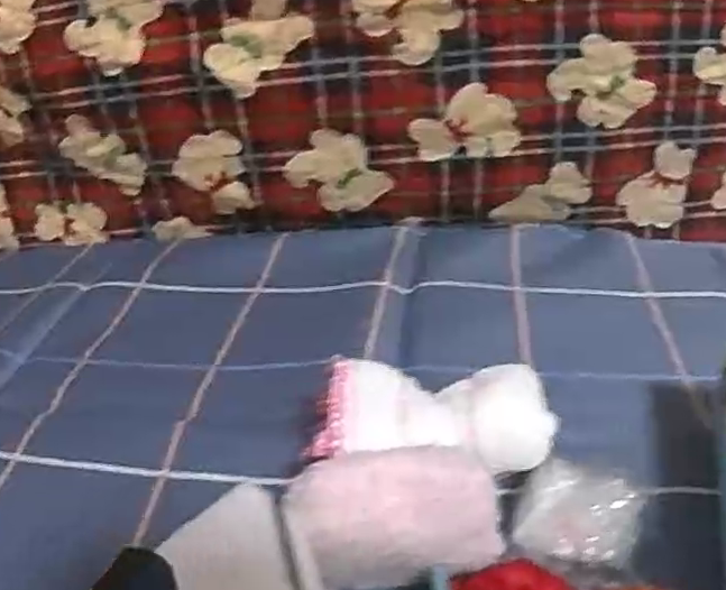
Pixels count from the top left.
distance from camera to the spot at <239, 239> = 21 inches
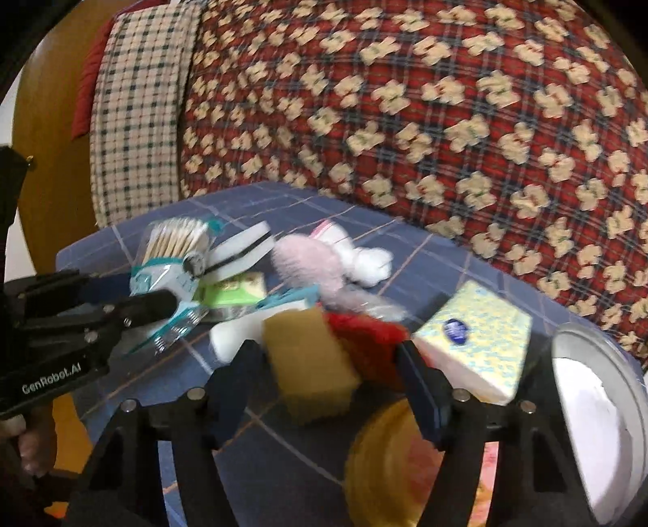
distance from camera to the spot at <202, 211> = 16 inches
